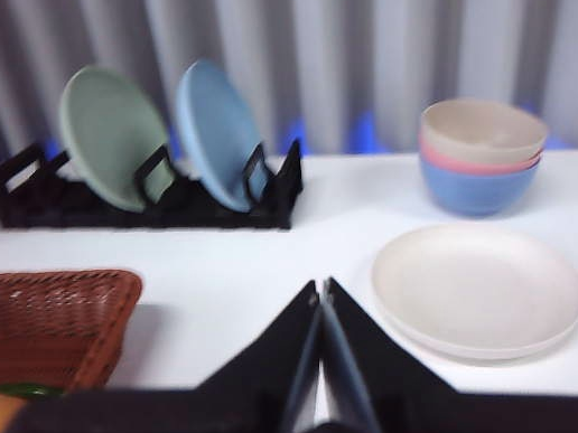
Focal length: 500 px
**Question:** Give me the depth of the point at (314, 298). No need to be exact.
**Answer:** The camera is 12 cm from the point at (314, 298).

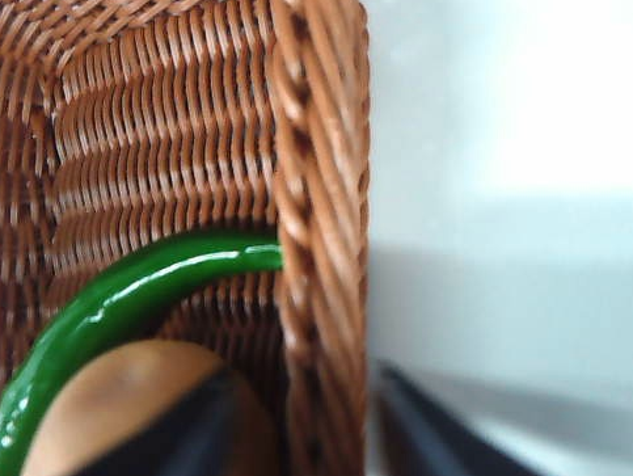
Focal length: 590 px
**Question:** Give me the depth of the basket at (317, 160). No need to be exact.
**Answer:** The camera is 11 cm from the basket at (317, 160).

